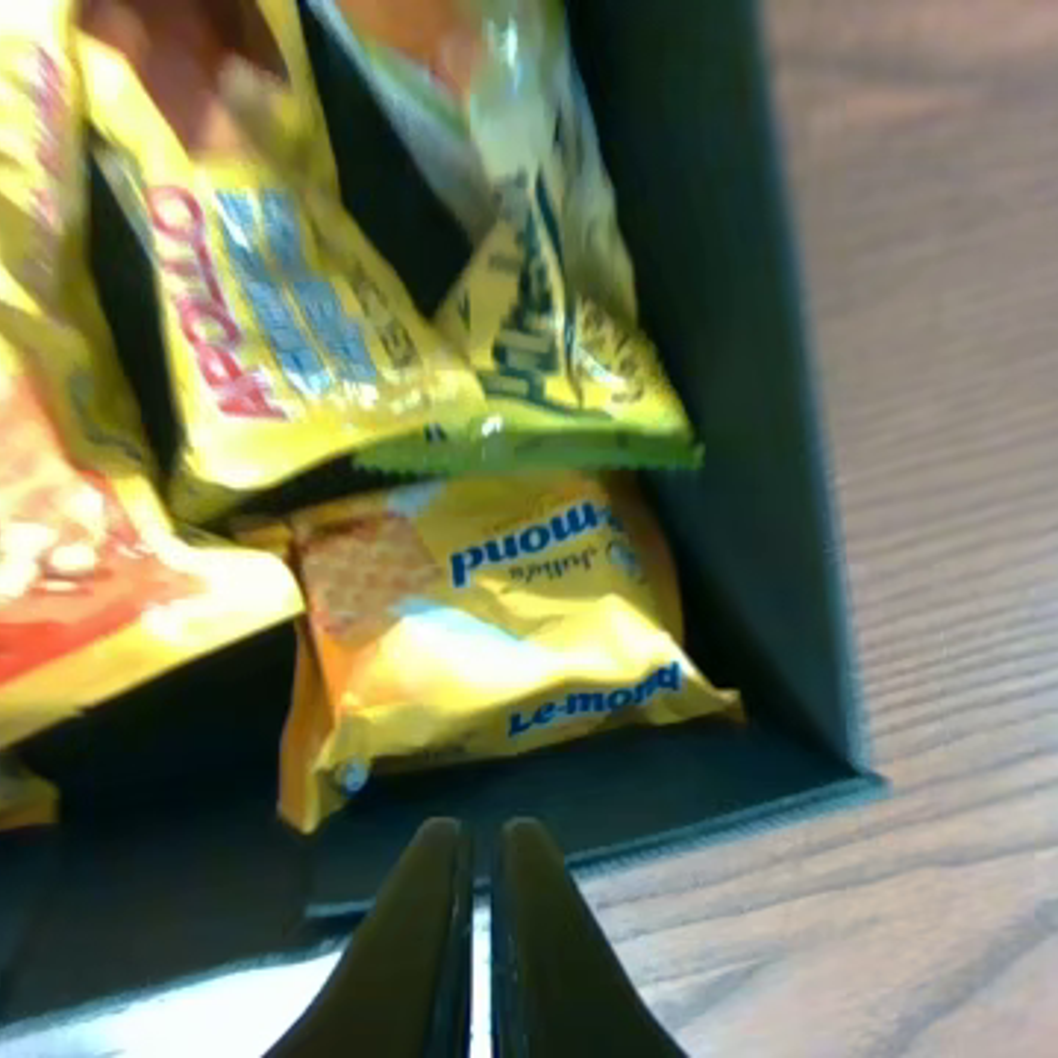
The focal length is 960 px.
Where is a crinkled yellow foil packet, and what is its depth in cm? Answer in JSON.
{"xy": [492, 592], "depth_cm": 15.2}
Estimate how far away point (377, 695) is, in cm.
14.5
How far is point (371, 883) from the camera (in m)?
0.126
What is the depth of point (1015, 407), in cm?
21.6
